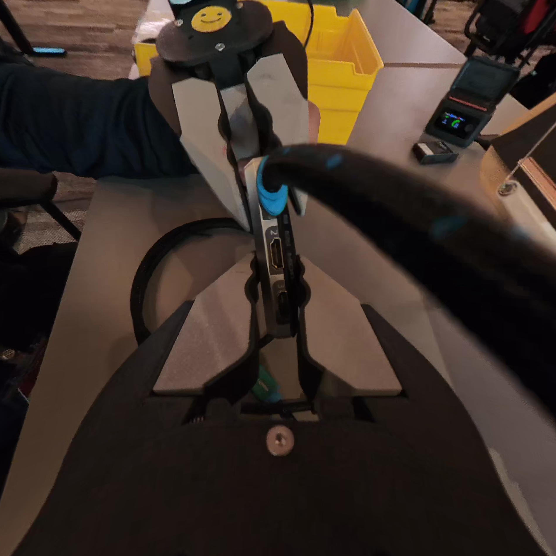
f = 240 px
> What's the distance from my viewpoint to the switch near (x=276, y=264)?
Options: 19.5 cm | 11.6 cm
11.6 cm
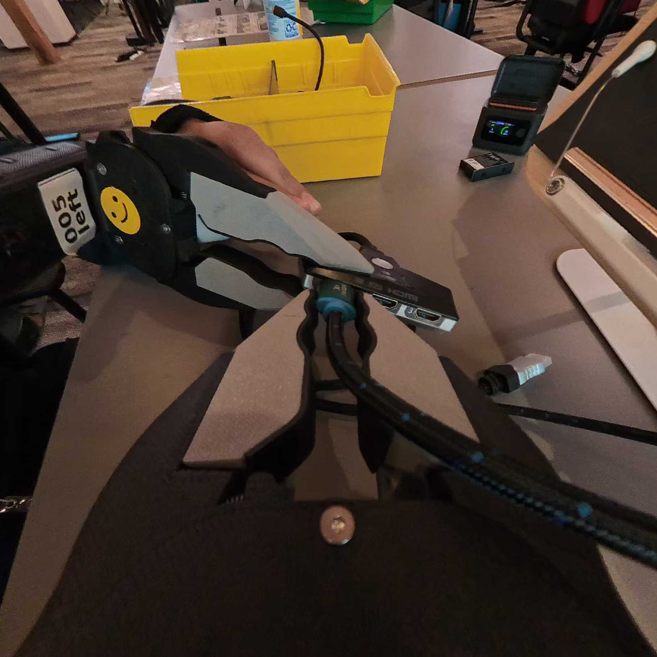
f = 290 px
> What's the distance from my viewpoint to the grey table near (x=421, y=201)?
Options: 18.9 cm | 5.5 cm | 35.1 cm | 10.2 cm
35.1 cm
